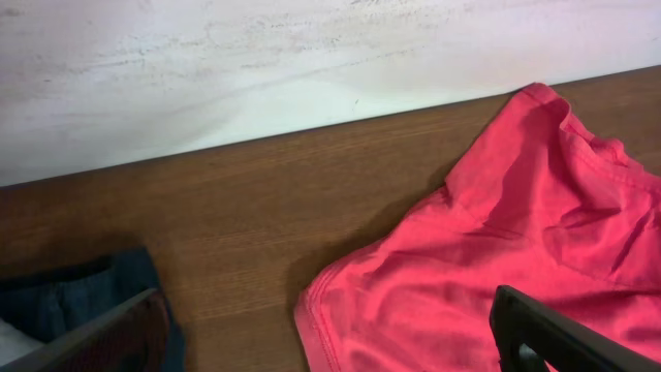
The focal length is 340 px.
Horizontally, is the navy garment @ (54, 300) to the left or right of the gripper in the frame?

left

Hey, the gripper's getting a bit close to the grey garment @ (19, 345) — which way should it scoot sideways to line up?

left

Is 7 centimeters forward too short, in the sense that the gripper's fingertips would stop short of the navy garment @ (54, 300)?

yes

